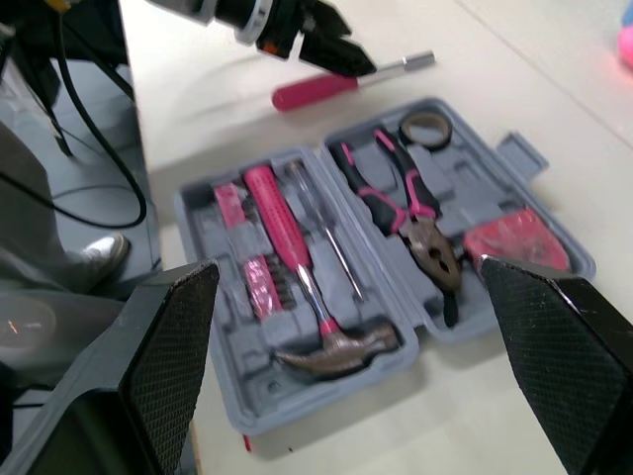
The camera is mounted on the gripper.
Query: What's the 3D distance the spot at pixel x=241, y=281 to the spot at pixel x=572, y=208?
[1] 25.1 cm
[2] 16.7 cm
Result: [1]
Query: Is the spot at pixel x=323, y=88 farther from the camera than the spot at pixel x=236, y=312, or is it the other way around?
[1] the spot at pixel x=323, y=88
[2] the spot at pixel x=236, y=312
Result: [1]
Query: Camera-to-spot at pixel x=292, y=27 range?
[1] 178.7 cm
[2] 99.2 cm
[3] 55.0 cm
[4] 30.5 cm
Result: [4]
